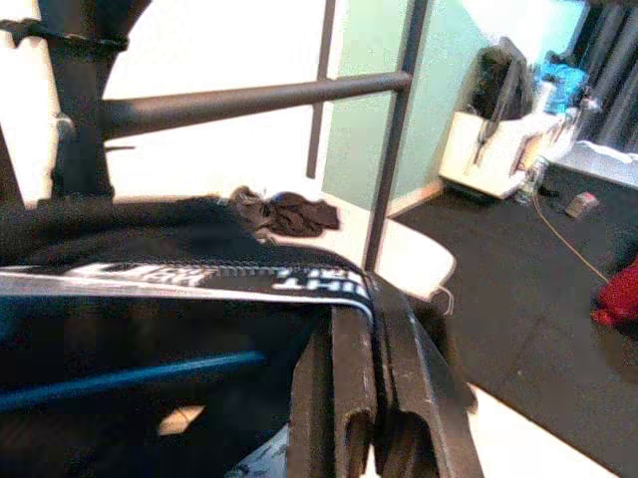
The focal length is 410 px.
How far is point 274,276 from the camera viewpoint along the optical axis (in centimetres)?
8.8

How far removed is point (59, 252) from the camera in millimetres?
95

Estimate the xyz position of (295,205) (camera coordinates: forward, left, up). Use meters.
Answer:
(0.989, 0.052, 0.059)

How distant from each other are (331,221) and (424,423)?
951 millimetres

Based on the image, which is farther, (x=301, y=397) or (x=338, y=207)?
(x=338, y=207)

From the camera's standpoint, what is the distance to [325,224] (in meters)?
0.995

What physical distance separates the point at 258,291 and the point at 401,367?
0.104ft

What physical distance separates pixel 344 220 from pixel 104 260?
0.960 metres

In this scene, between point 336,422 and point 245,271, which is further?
point 245,271

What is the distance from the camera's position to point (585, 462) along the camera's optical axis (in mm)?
901

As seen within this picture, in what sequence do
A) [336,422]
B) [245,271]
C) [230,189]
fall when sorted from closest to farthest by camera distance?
[336,422] → [245,271] → [230,189]

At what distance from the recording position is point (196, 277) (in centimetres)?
8.8

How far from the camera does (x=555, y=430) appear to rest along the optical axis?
918mm

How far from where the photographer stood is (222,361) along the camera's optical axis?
9.7 cm

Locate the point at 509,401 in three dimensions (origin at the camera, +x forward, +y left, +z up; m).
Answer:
(0.978, -0.481, -0.431)

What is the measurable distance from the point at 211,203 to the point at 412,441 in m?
0.081

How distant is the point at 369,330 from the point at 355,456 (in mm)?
22

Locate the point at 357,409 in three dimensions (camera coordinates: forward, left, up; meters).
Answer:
(0.061, -0.006, -0.028)

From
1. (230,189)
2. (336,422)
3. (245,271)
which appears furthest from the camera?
(230,189)

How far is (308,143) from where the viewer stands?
1.187m

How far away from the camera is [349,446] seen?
2.43 inches

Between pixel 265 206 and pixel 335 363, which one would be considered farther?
pixel 265 206
